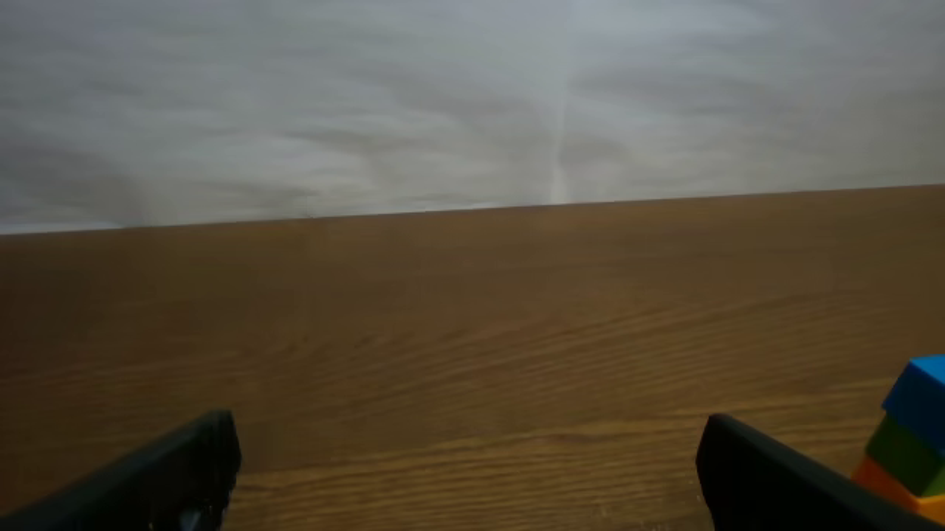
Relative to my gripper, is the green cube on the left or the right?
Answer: right
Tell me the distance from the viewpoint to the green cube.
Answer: approximately 210 mm
